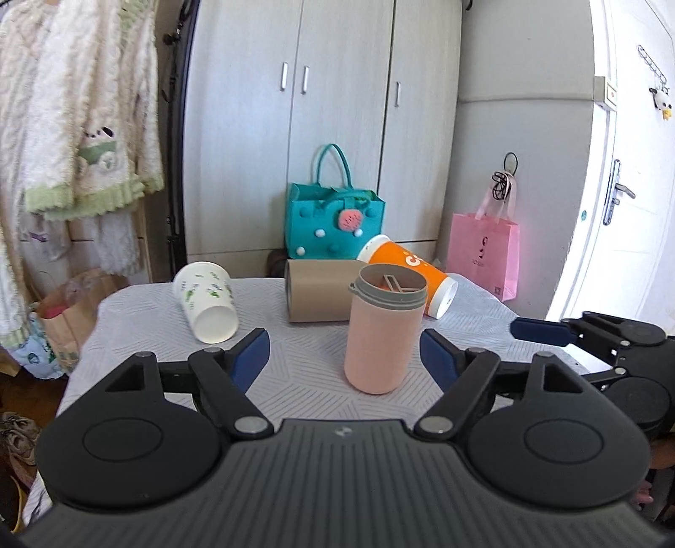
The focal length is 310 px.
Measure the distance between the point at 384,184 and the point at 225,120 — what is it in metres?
0.620

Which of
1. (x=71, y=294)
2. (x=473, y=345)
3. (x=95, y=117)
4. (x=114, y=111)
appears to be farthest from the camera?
(x=71, y=294)

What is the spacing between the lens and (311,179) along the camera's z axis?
3.436 feet

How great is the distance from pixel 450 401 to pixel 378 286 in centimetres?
19.1

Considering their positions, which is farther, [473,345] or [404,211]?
[404,211]

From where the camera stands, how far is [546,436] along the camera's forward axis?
0.149 feet

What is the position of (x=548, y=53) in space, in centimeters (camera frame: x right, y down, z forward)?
(68.2, -68.0, 68.9)

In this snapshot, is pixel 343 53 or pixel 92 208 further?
pixel 343 53

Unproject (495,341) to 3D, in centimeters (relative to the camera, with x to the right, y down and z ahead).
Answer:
(20.5, 10.7, 37.3)

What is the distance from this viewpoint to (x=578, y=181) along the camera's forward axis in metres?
0.694

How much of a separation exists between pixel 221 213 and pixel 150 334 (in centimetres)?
72.7

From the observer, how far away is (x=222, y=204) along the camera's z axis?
37.88 inches

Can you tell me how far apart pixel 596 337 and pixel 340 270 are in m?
0.280

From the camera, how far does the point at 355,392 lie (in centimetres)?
27.8

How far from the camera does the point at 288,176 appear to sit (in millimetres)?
1014

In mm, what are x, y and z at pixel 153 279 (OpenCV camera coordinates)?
(-727, 74, 1070)

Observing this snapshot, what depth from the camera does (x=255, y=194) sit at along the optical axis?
99.4 centimetres

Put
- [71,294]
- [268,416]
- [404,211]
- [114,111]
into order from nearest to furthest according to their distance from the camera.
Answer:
1. [268,416]
2. [114,111]
3. [71,294]
4. [404,211]

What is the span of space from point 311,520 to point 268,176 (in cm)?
103.0

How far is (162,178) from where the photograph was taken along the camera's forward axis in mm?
817

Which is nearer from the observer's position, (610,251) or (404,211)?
(610,251)

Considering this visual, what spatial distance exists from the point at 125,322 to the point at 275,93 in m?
0.841

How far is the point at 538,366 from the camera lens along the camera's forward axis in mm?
82
